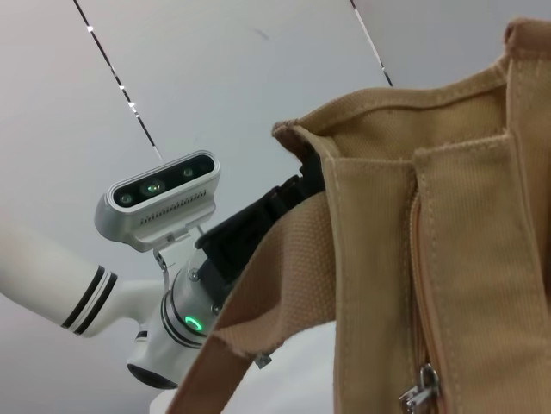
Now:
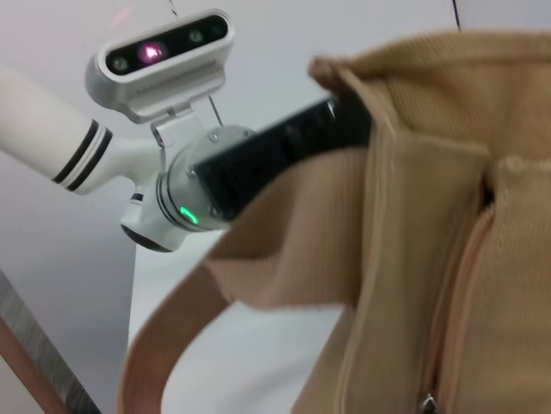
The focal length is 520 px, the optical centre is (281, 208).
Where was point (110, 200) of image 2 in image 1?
[112, 373]
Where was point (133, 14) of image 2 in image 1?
hidden
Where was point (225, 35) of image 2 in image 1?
[212, 170]
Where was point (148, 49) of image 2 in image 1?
[149, 185]
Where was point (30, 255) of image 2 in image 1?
out of view
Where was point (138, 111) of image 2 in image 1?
[142, 239]
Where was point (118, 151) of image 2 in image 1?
[122, 291]
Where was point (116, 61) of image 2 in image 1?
[122, 197]
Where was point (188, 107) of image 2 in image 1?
[186, 232]
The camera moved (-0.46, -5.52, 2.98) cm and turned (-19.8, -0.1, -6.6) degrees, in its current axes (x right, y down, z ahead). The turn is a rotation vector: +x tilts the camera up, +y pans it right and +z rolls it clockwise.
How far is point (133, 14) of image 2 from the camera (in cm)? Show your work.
Same point in image 1: hidden, so can't triangulate
Estimated depth ~ 75.5 cm
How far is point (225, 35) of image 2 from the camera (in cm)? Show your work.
Same point in image 1: (212, 170)
Lens distortion: small
Without the rotation = (212, 170) rotated by (19.8, 0.1, 6.6) degrees = (223, -32)
Shift in y = -32 - 35 = -67 px
Pixels from centre = -32 - 208 = -240 px
Depth = (focal length * move down - pixels from centre * move ahead) / shift = (520 * (-5.52) - (-240) * 2.98) / (-67) = (-2870.4 - (-715.2)) / (-67) = -2155.2 / (-67) = 32.2 cm
